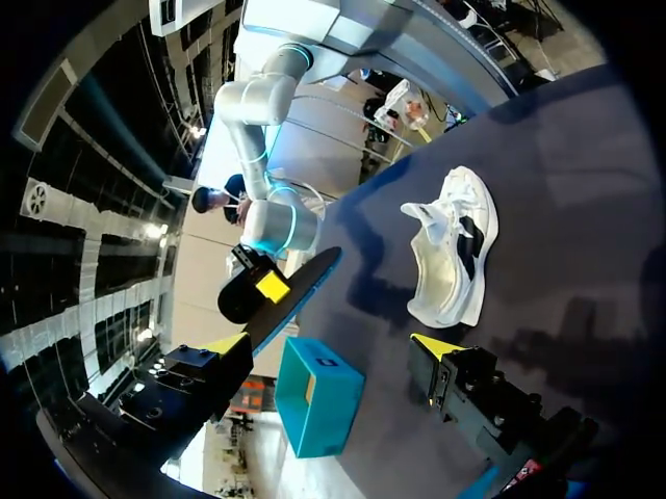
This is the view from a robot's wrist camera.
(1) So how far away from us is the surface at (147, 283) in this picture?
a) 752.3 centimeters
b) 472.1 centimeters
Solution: b) 472.1 centimeters
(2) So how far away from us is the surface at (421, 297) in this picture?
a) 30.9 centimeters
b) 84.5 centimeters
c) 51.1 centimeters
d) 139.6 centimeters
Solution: a) 30.9 centimeters
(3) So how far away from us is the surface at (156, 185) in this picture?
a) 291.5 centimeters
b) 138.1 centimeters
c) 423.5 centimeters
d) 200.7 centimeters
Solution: c) 423.5 centimeters
